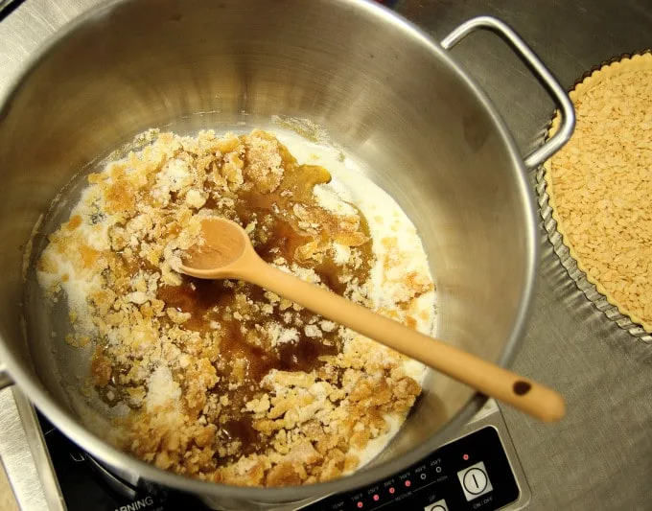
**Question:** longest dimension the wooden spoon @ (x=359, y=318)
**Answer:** around 262 mm

